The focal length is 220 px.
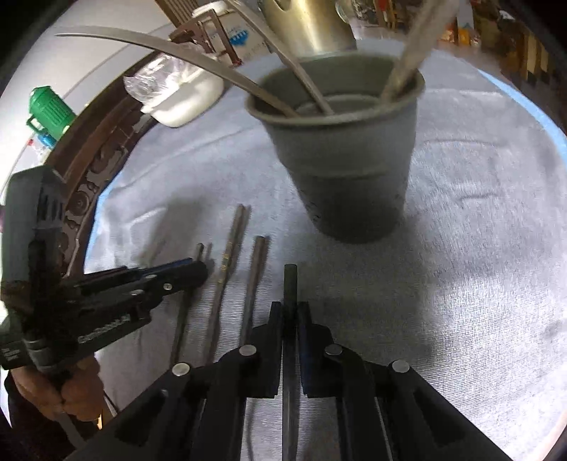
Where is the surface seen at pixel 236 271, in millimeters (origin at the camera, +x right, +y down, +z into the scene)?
(-39, 16, 164)

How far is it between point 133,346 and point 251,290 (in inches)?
6.24

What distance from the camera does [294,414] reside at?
9.3 centimetres

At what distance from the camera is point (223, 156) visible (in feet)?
0.763

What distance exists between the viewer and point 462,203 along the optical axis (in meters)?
0.122

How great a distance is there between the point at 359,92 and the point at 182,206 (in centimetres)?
20.7

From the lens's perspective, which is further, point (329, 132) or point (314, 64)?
point (314, 64)

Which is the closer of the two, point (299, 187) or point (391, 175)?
point (391, 175)

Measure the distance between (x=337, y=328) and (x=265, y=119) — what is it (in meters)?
0.117

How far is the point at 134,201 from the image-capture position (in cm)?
28.0

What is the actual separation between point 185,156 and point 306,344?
0.297 m

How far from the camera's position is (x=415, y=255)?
124mm

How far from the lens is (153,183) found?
0.275 m

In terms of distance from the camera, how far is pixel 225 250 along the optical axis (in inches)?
6.83

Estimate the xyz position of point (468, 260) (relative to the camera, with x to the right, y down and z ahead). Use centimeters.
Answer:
(12.1, 0.7, 10.8)

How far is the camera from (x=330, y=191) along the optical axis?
96 millimetres

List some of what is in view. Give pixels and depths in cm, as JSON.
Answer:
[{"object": "dark holder cup", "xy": [344, 167], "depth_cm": 7.8}]
